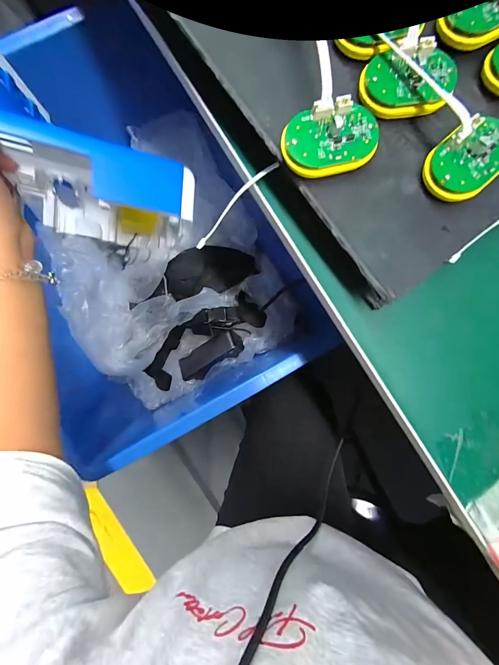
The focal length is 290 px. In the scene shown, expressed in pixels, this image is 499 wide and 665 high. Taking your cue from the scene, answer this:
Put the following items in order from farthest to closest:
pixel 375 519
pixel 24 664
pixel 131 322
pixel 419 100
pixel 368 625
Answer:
pixel 131 322 > pixel 375 519 > pixel 368 625 > pixel 419 100 > pixel 24 664

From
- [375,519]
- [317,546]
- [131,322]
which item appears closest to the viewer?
[317,546]

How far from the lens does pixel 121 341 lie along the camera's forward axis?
495 millimetres

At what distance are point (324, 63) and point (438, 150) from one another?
8.1 cm

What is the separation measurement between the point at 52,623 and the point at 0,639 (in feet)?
0.069

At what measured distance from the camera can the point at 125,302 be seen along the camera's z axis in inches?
22.73

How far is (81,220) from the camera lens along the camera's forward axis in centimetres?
33.1

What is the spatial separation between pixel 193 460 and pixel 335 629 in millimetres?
781

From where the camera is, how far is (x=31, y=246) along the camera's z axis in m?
0.264

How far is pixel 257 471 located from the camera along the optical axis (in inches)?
18.17

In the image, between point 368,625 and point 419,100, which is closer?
point 419,100

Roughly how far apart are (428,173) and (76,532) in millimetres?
332

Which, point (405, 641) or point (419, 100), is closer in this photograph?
point (419, 100)

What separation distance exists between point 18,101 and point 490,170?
1.271ft

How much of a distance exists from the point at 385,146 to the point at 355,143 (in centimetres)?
2.9

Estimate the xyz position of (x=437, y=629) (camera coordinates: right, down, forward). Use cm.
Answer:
(13.7, 21.6, 20.8)

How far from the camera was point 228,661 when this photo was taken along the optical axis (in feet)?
0.537

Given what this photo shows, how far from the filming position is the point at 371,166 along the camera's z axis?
17.2cm

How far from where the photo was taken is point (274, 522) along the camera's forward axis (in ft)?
1.080

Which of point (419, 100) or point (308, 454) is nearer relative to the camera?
point (419, 100)

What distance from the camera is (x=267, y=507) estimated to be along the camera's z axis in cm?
44.6

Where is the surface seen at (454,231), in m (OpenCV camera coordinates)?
(0.126, -0.063, 0.176)

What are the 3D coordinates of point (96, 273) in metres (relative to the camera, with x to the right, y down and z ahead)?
(-0.290, -0.112, 0.541)
